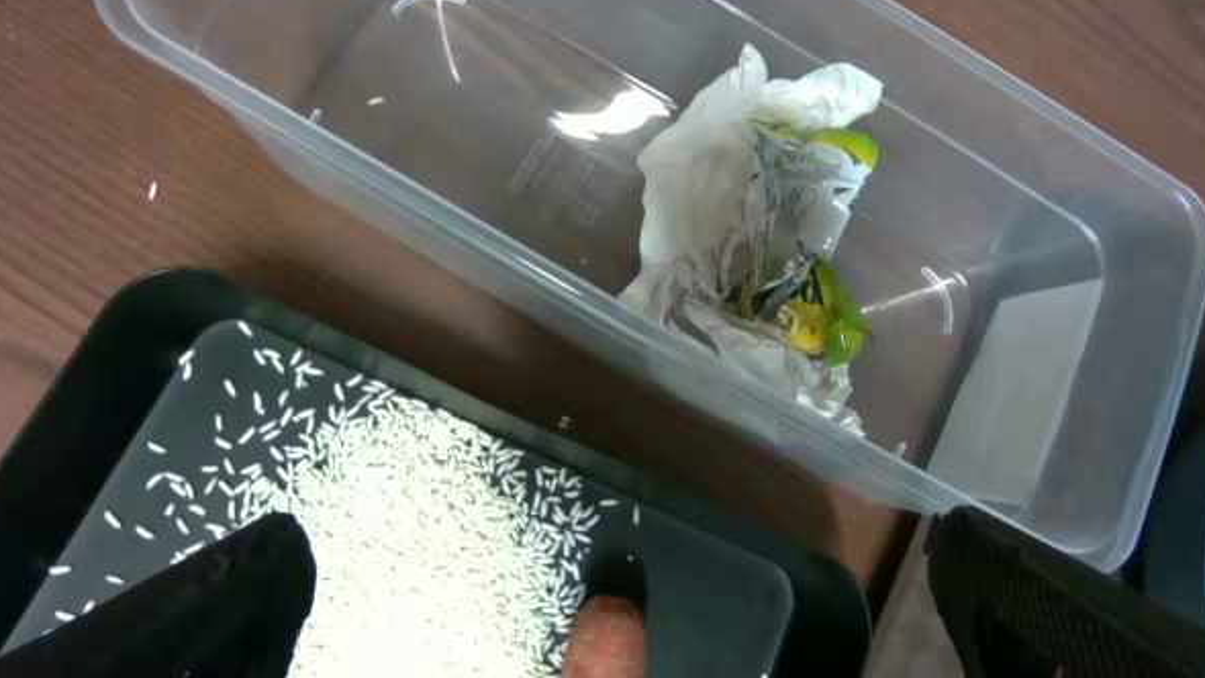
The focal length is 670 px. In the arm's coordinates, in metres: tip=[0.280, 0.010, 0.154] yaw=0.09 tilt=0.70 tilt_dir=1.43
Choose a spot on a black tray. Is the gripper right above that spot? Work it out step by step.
Black tray: at (94, 415)
Spot straight below the gripper: (530, 492)
Error right in the picture ~ -0.144 m
Error up in the picture ~ 0.024 m
Picture right, in the arm's axes = (cos(yaw), sin(yaw)) = (cos(0.09), sin(0.09)) = (0.996, 0.090)
Picture up, in the arm's axes = (-sin(yaw), cos(yaw)) = (-0.090, 0.996)
Move = error right * picture right + error up * picture up = -0.144 * (0.996, 0.090) + 0.024 * (-0.090, 0.996) = (-0.146, 0.011) m
New position = tip + move = (0.280, 0.010) + (-0.146, 0.011) = (0.134, 0.021) m
Distance to move = sqrt((-0.146)**2 + 0.011**2) = 0.146 m
Lined up (within 0.02 m)? 0.146 >= 0.02, so no
